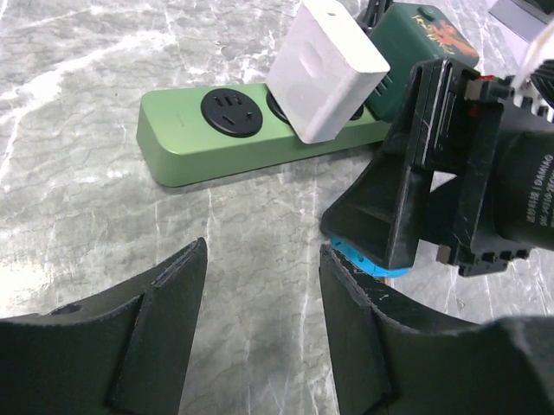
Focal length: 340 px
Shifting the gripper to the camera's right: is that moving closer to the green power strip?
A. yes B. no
B
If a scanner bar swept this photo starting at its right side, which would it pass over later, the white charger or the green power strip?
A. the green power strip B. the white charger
A
